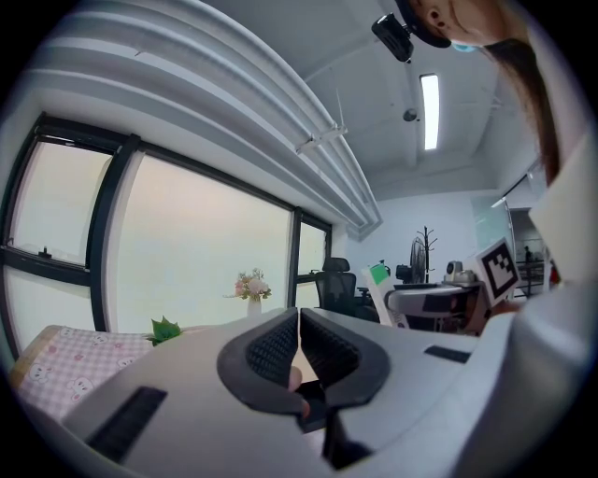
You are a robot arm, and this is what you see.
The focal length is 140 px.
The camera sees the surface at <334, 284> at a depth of 1610 mm.
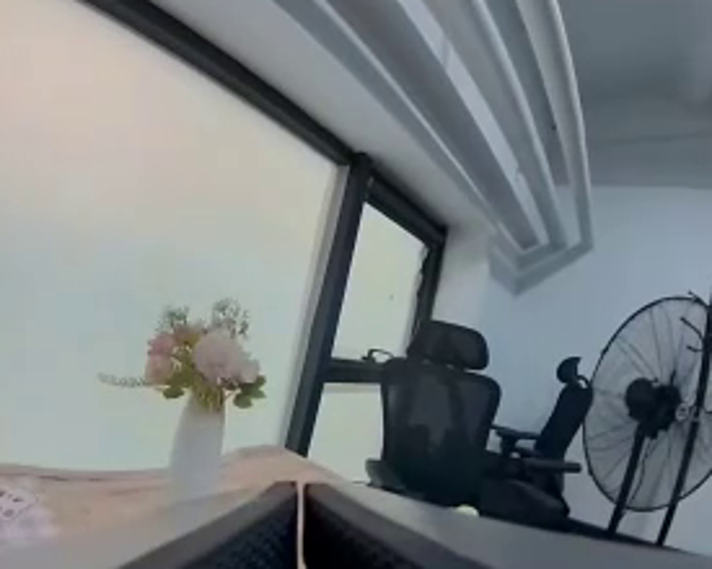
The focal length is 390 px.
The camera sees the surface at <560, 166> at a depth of 1927 mm.
